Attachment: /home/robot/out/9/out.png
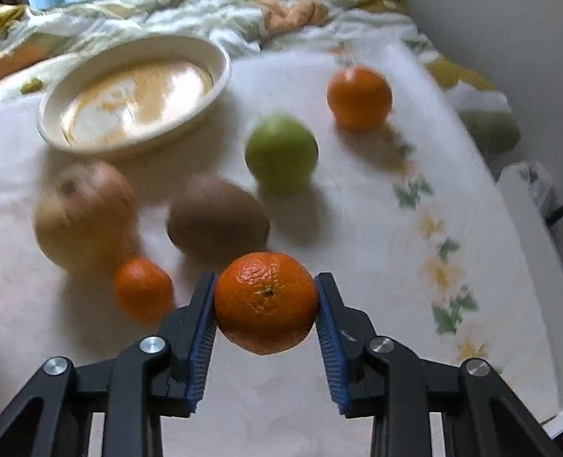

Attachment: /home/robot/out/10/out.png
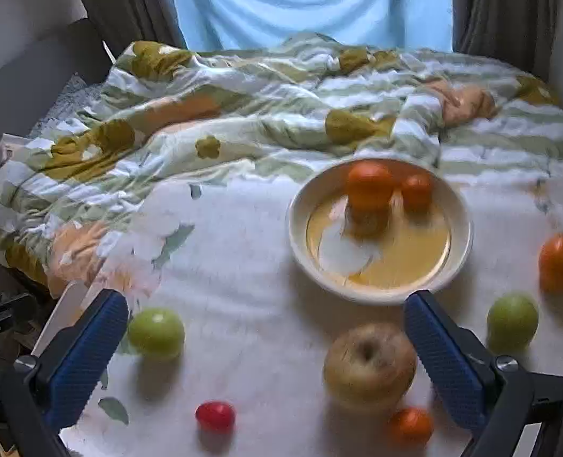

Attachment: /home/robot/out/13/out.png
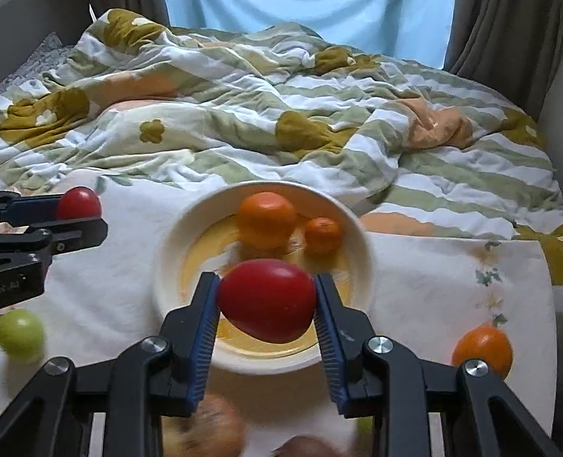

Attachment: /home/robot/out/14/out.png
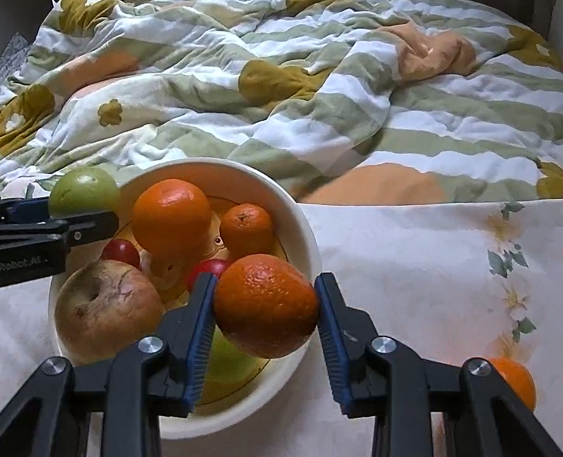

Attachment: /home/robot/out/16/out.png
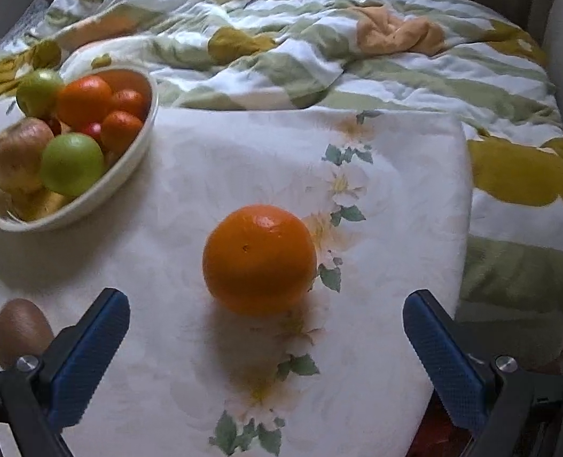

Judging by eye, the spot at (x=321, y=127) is 25.8 cm from the camera.
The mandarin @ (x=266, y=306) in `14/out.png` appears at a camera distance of 9.8 cm.
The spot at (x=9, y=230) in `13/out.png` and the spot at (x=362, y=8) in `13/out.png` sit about 142.9 cm from each other.
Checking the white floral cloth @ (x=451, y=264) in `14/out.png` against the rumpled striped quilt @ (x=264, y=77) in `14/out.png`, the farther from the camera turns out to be the rumpled striped quilt.
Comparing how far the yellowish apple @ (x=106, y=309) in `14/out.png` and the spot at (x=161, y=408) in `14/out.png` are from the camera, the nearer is the spot at (x=161, y=408) in `14/out.png`.
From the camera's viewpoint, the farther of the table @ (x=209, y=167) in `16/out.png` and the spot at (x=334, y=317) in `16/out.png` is the table @ (x=209, y=167) in `16/out.png`.
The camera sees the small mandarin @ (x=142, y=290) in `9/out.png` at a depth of 16.4 cm.
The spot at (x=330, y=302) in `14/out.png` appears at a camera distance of 10.0 cm.
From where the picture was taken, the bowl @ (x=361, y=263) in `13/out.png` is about 29.9 cm away.
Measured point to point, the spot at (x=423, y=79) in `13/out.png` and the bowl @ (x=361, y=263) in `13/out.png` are 92.7 cm apart.
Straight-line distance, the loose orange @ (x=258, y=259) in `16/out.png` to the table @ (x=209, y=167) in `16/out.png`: 11.7 cm.
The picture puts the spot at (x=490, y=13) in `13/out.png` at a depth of 82.9 cm.
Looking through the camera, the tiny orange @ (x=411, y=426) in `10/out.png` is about 19.6 cm away.
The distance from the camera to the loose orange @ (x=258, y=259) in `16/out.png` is 15.0 cm.
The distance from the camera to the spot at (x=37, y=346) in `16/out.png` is 14.7 cm.
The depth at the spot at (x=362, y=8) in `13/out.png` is 113.4 cm.
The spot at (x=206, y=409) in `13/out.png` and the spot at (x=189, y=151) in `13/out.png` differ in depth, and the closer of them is the spot at (x=206, y=409) in `13/out.png`.
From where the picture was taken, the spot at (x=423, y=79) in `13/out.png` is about 94.8 cm away.
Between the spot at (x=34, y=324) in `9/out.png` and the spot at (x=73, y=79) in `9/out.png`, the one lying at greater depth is the spot at (x=73, y=79) in `9/out.png`.
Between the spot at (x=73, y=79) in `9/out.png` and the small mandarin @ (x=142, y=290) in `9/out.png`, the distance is 27.9 cm.
